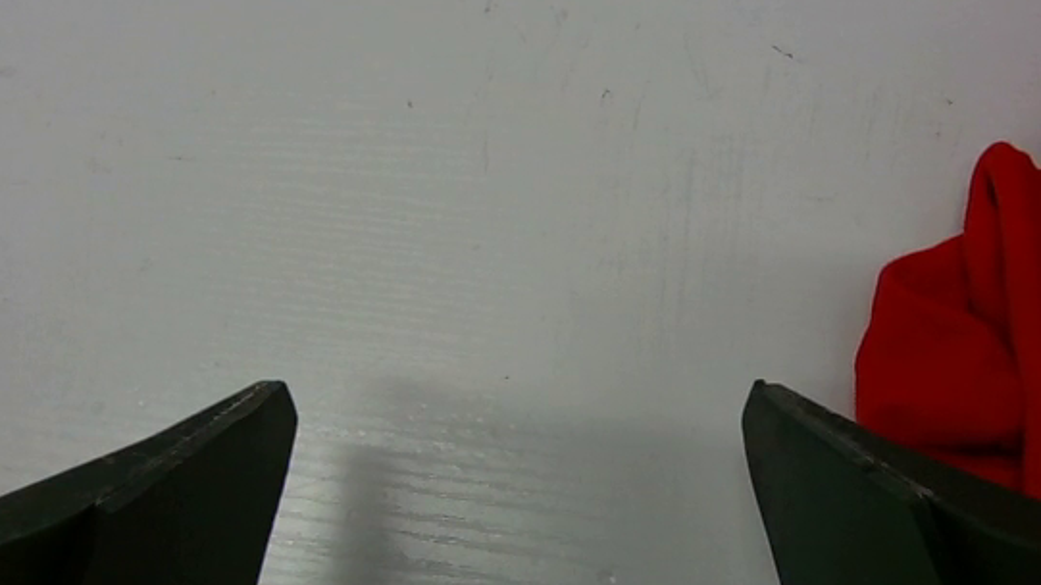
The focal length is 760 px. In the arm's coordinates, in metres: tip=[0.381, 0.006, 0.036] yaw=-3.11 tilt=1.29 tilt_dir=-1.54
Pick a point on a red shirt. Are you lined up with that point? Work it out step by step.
Red shirt: at (1028, 356)
Spot straight below the gripper: (516, 441)
Gap right in the picture ≈ 0.107 m
Gap up in the picture ≈ 0.010 m
Picture right, in the arm's axes = (cos(yaw), sin(yaw)) = (cos(-3.11), sin(-3.11)) = (-1.000, -0.032)
Picture up, in the arm's axes = (-sin(yaw), cos(yaw)) = (0.032, -1.000)
Move = gap right × picture right + gap up × picture up = 0.107 × (-1.000, -0.032) + 0.010 × (0.032, -1.000) = (-0.107, -0.013) m
Goal = tip + move = (0.381, 0.006) + (-0.107, -0.013) = (0.274, -0.007) m
Distance to move = √((-0.107)² + (-0.013)²) = 0.108 m
Lined up (within 0.02 m)? 0.108 ≥ 0.02, so no
